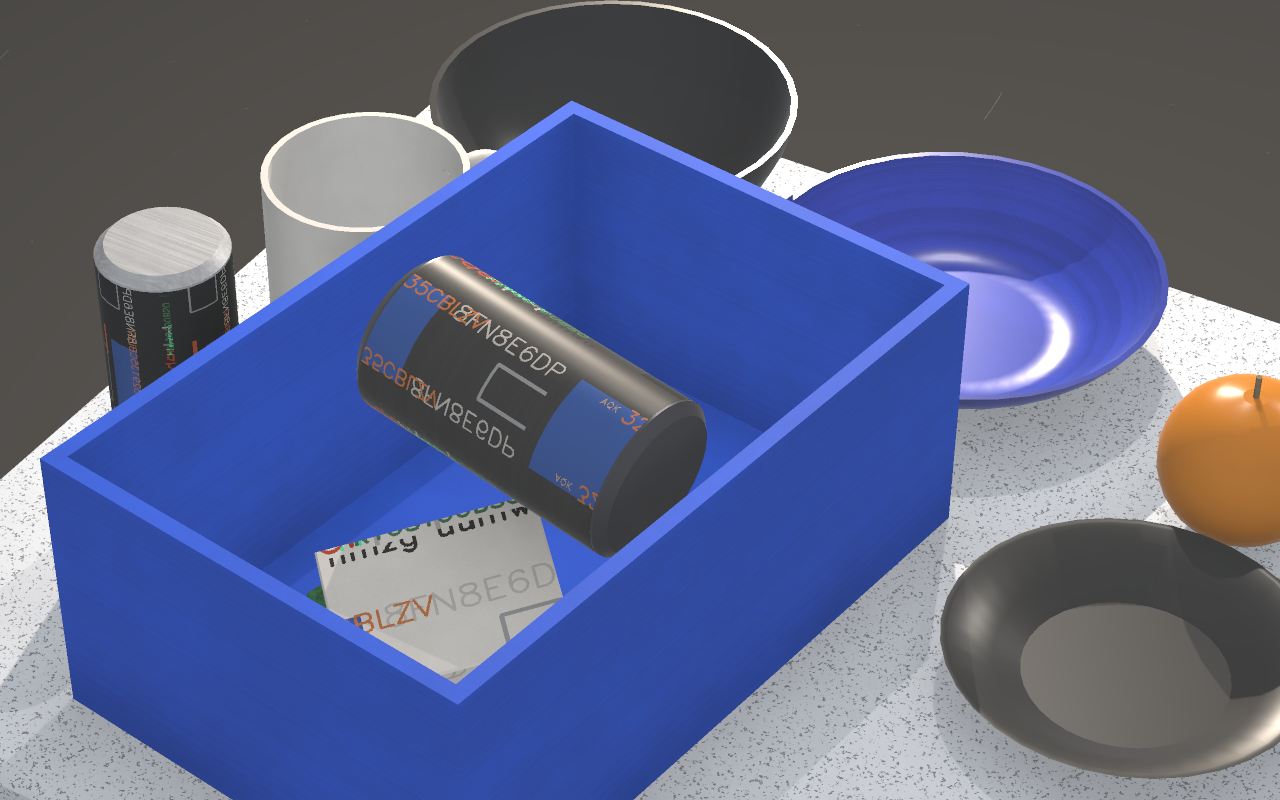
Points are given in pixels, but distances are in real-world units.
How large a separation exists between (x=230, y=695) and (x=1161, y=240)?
163.6 centimetres

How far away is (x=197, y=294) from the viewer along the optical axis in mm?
1243

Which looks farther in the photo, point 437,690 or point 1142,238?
point 1142,238

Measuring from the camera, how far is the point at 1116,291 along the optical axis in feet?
4.685

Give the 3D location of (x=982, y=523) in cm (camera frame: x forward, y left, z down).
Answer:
(133.3, -14.0, 5.1)

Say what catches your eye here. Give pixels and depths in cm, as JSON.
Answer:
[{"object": "plate", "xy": [1120, 647], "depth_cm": 127.0}, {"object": "bowl", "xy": [1019, 262], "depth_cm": 146.2}]

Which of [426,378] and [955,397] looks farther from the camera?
[955,397]

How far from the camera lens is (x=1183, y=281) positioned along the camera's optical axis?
2639 millimetres

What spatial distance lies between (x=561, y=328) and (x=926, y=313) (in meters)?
0.145

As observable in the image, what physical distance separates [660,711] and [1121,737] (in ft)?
0.585

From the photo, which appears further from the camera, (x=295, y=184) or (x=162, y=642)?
(x=295, y=184)

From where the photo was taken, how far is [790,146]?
2.784m

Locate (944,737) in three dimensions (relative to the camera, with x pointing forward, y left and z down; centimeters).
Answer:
(123.6, -11.6, 12.8)

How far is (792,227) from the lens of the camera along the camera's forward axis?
51.11 inches

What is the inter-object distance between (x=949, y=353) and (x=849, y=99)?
62.61 inches

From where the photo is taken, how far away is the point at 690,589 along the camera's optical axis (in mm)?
1177

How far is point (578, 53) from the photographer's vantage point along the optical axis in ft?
5.051

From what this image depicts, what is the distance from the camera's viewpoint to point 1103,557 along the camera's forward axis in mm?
1297
